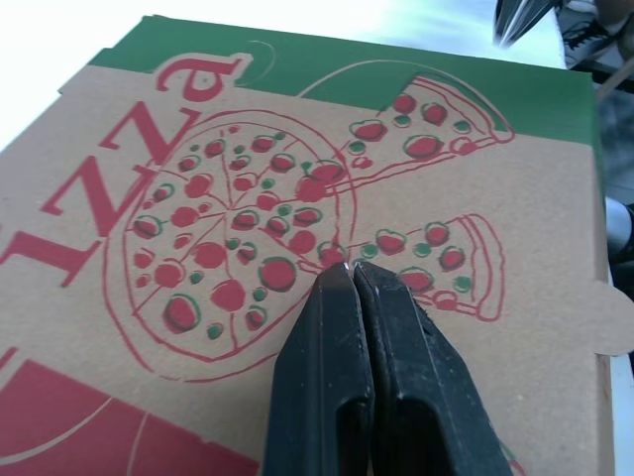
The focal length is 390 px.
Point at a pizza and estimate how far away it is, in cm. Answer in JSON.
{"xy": [221, 250], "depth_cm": 11.5}
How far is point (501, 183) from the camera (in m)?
0.118
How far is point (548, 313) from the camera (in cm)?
9.3
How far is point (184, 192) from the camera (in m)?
0.130
